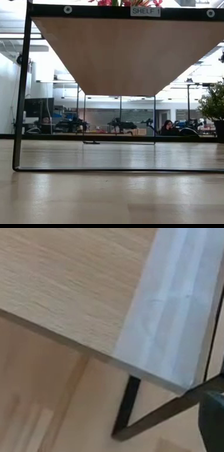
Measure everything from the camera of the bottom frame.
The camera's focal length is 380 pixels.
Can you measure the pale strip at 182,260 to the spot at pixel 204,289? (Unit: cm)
2.2 cm.

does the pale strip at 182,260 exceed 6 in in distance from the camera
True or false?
True.

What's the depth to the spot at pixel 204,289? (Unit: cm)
23.4 cm.

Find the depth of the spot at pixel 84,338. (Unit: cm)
20.4 cm.

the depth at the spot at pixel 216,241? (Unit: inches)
9.9 in.

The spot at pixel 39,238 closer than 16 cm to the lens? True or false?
False.

